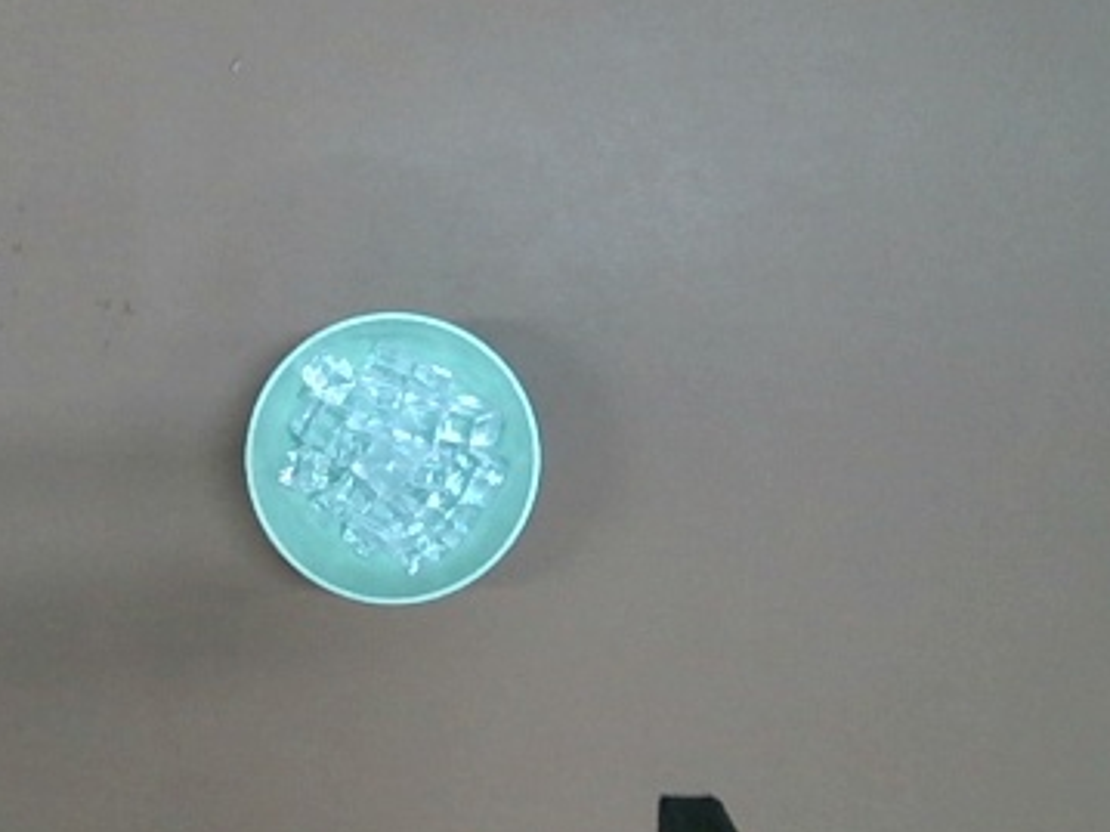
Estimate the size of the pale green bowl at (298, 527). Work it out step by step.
Real size ≈ 13.7 cm
Edge pixels: (289, 562), (495, 356)
Size in pixels = √((495 − 289)² + (562 − 356)²) = 291 px
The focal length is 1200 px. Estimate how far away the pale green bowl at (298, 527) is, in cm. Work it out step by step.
Depth = focal length × real size / size in pixels = 1200 × 13.7 / 291 = 56.5 cm
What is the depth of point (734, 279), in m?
0.592
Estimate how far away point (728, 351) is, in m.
0.595
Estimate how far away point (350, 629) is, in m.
0.608
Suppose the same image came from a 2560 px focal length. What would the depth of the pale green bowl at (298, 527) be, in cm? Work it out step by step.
Depth = focal length × real size / size in pixels = 2560 × 13.7 / 291 = 120.5 cm
